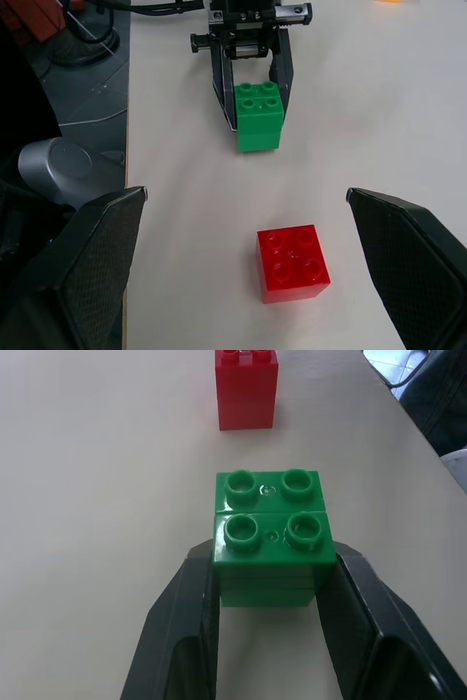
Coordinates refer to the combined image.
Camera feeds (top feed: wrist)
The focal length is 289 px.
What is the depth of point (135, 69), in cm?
28.6
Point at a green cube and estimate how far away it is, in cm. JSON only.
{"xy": [258, 117], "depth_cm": 18.5}
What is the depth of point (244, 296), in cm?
16.1
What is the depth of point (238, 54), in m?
0.23
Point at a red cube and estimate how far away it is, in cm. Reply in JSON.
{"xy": [291, 262], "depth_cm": 13.6}
